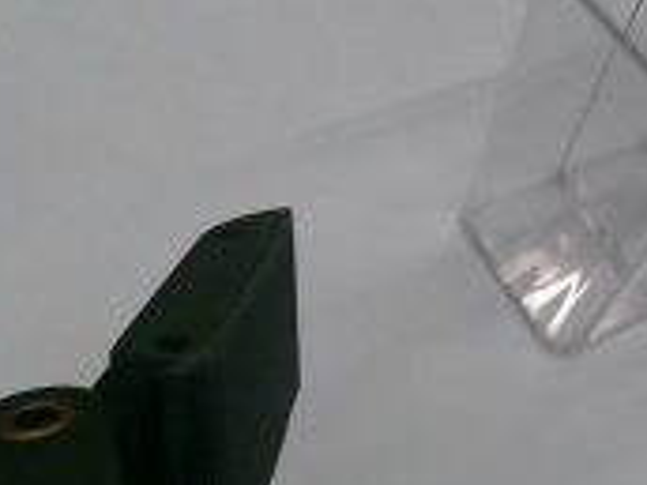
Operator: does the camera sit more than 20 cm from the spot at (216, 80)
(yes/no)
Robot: yes
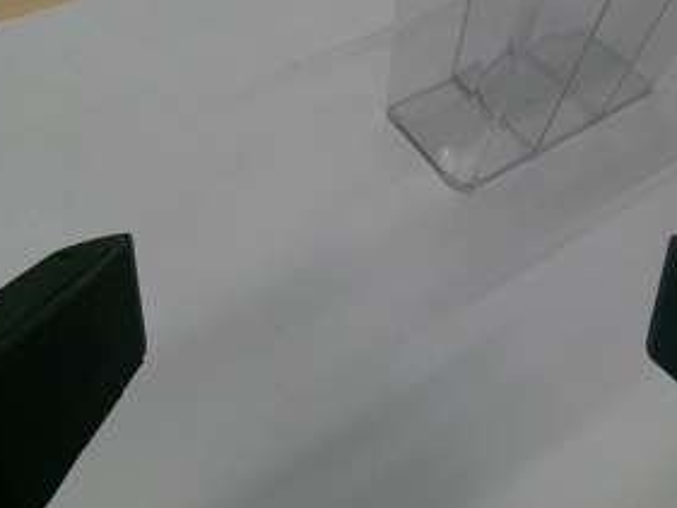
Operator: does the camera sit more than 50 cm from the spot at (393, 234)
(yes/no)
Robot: no
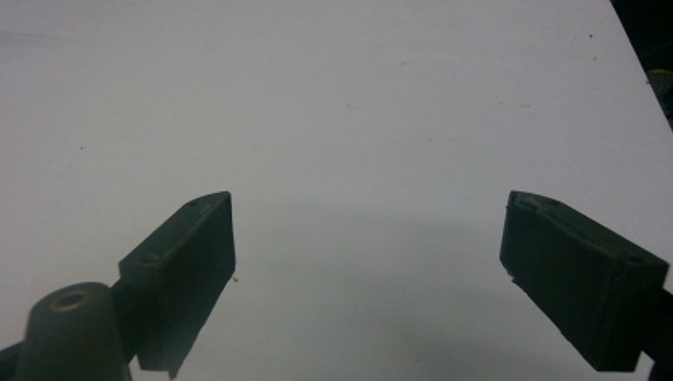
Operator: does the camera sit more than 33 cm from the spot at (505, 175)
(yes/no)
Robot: no
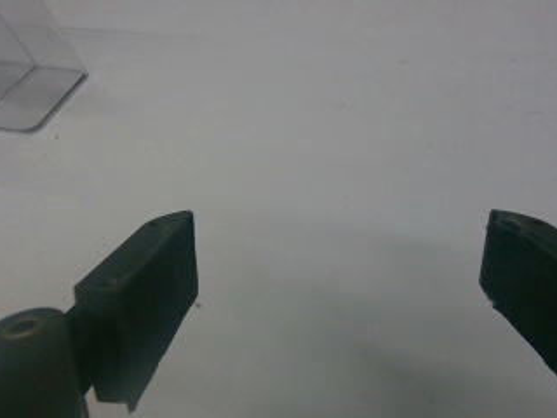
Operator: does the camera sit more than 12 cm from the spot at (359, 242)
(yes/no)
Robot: yes
